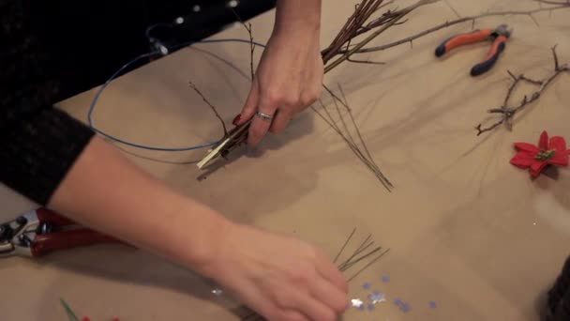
- Depth of the orange-handled pliers at pixel x=479, y=38 from the viewer?
- 112.9 centimetres
- What's the camera depth reading for the dry branch at pixel x=526, y=99?
- 103.9 centimetres
- Tell me which of the surface at x=210, y=53 and the surface at x=478, y=276 is more distant from the lens.
- the surface at x=210, y=53
- Compute the depth of the surface at x=389, y=104 in camera coordinates.
- 104.5 centimetres
- Could you work out the distance between the surface at x=478, y=276 and the surface at x=389, y=104?
- 28.3 centimetres
